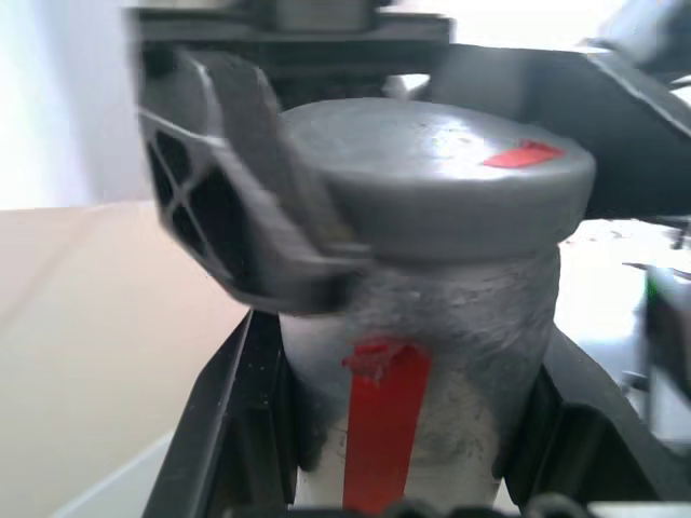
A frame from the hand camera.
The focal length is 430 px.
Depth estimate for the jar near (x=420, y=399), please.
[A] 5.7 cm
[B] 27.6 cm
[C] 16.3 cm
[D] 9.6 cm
[A]
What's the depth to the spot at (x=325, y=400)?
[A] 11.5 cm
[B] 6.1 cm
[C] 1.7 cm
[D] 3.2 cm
[B]
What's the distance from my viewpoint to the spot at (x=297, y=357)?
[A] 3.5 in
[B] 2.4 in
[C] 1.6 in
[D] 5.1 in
[B]
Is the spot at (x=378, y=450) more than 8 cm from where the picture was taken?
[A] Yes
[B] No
[B]
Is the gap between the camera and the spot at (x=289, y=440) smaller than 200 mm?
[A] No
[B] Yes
[B]
